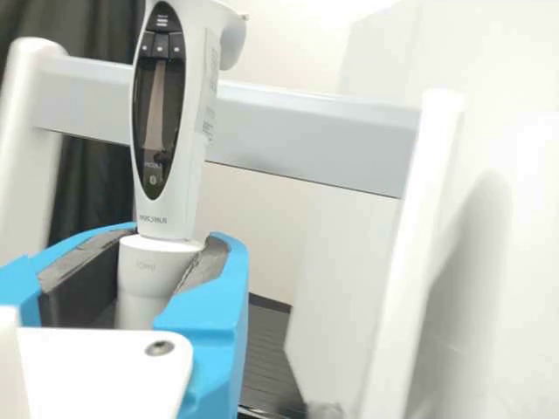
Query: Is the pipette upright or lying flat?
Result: Upright
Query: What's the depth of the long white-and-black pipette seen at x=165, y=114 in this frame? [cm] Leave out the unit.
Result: 11.6
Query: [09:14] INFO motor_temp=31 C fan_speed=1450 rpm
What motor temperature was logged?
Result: 31 C
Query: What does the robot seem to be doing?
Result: Gripping a pipette
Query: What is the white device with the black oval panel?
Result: An electronic pipette
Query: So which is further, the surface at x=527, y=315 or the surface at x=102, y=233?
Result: surface at x=527, y=315
